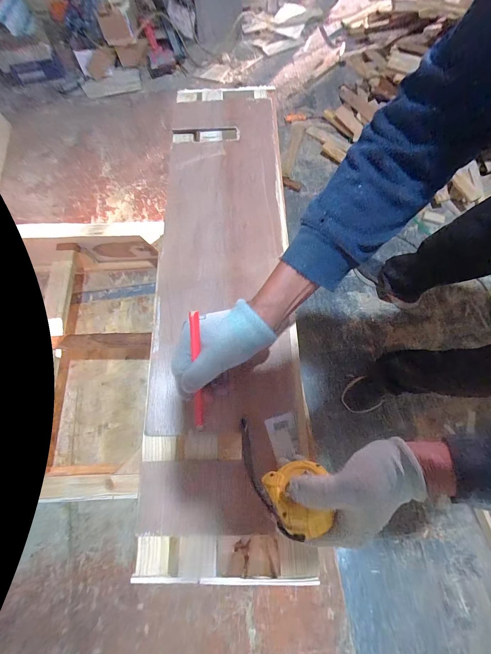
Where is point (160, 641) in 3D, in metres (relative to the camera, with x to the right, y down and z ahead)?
(-0.242, 0.896, 0.778)

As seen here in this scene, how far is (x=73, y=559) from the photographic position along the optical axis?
84.8 cm

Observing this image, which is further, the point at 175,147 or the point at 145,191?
the point at 145,191

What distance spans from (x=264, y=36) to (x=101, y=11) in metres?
1.102

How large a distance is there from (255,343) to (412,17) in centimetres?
233.2

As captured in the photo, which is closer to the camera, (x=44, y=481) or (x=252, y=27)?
(x=44, y=481)

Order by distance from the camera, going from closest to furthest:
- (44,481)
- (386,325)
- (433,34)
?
(44,481) → (386,325) → (433,34)

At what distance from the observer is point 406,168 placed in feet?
0.800

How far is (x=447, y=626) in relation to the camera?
30.72 inches

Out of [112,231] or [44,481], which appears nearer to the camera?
[44,481]

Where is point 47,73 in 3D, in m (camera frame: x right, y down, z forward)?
(-1.183, -1.514, 1.627)

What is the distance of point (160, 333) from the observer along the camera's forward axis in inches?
15.39

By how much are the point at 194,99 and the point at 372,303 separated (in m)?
0.899

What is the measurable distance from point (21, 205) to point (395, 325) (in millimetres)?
1815

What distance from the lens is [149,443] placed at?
13.89 inches

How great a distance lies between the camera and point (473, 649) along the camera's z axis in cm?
76.4

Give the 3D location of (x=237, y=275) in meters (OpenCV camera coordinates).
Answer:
(-0.013, -0.079, 0.420)

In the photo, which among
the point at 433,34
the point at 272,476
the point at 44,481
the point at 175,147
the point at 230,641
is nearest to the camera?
the point at 272,476

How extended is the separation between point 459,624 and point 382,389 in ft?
2.201

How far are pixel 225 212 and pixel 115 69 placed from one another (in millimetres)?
1958

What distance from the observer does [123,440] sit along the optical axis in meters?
0.959

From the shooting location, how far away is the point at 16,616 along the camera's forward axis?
0.795m

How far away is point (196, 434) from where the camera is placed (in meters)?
0.354
